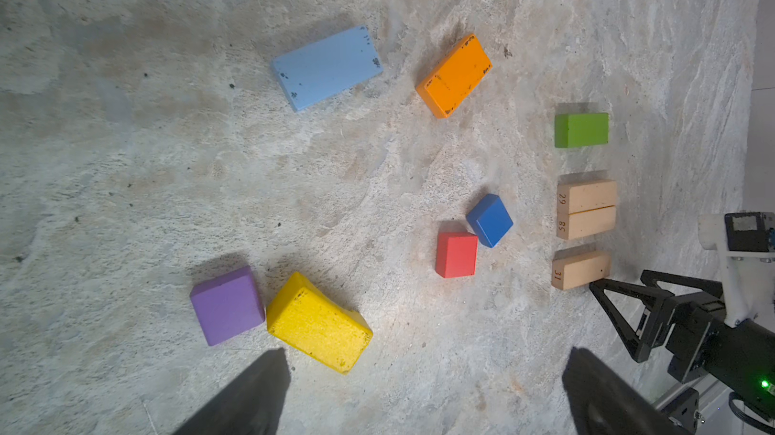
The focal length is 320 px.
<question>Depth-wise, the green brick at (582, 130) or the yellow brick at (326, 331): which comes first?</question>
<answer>the yellow brick</answer>
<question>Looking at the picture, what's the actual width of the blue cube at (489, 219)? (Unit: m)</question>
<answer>around 0.03 meters</answer>
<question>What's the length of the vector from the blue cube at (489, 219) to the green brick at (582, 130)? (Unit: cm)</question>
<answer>around 13 centimeters</answer>
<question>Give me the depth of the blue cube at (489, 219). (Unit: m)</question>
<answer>around 0.26 meters</answer>
